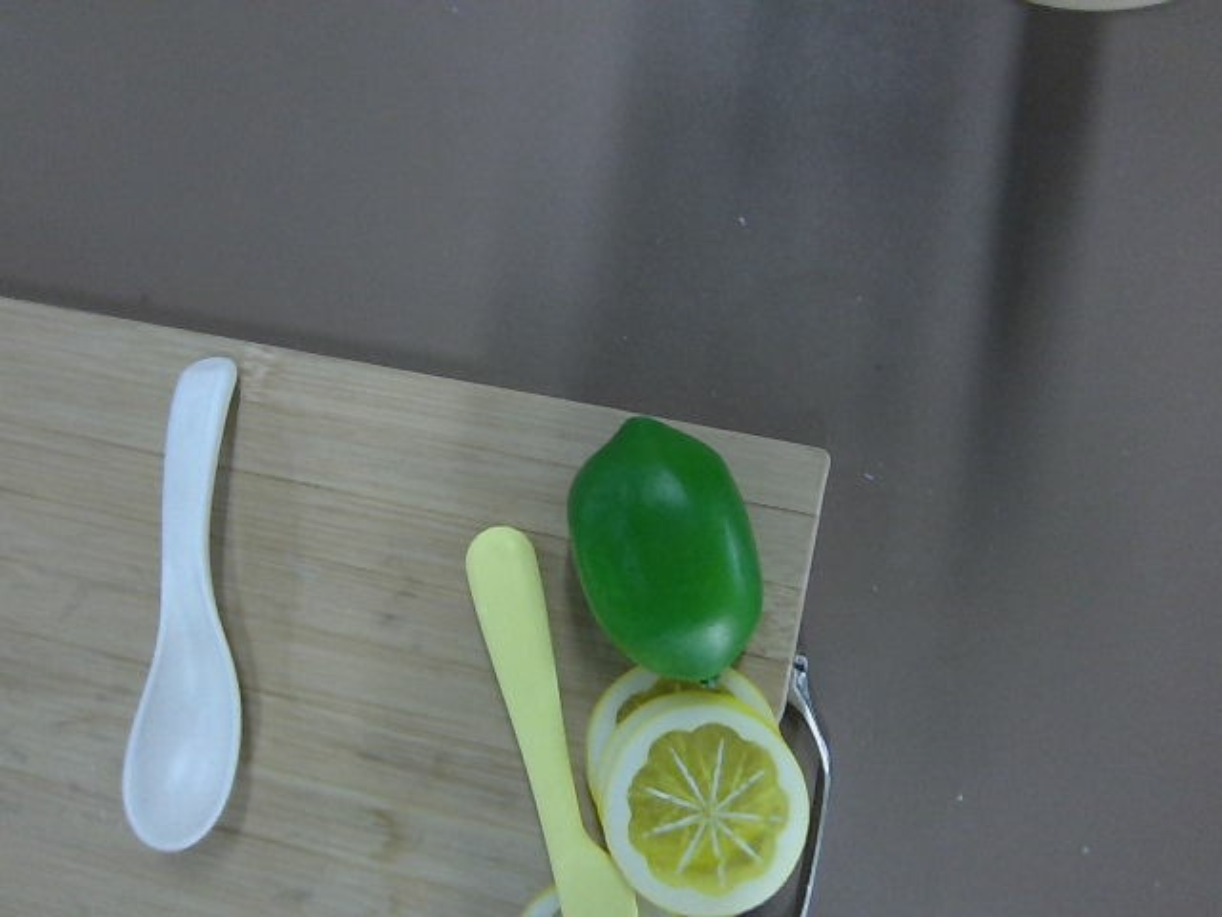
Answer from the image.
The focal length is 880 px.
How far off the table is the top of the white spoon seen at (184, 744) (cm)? 3.3 cm
